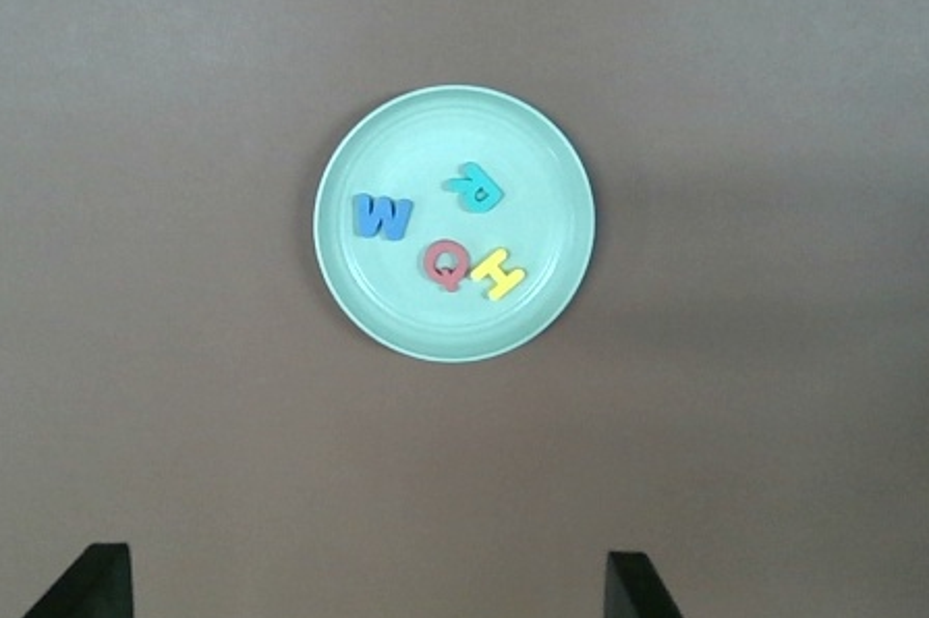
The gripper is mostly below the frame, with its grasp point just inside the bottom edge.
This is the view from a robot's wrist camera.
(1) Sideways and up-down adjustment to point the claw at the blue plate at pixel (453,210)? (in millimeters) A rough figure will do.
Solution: 33 right / 80 up
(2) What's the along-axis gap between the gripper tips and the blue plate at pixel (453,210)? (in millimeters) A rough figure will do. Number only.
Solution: 432
